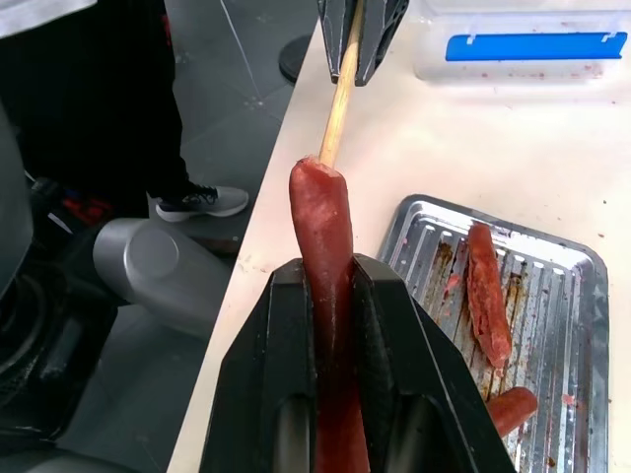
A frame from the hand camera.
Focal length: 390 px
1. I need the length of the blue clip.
0.152 m.
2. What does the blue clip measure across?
roughly 0.022 m
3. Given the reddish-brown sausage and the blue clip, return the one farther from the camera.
The blue clip is further away.
